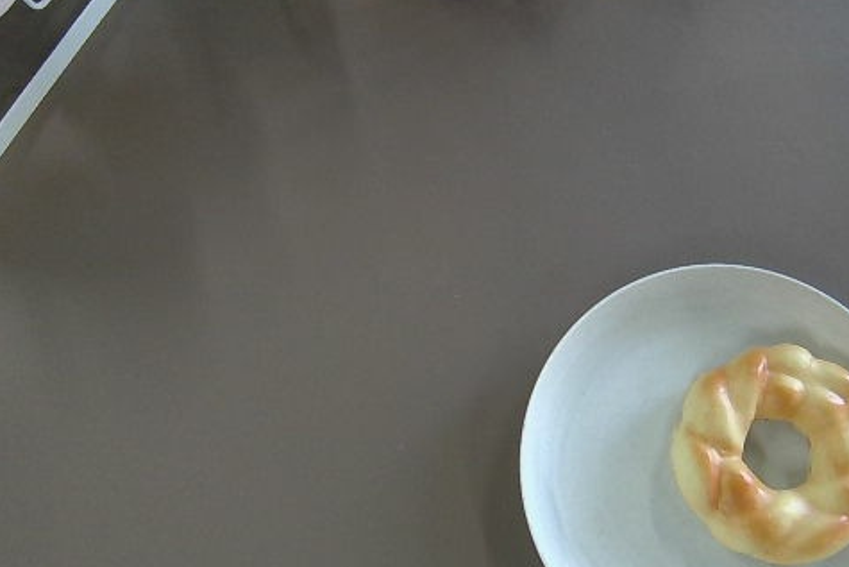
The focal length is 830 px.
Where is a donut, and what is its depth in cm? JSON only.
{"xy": [801, 523], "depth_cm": 38.7}
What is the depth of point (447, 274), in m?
0.431
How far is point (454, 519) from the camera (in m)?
0.404
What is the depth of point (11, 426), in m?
0.405
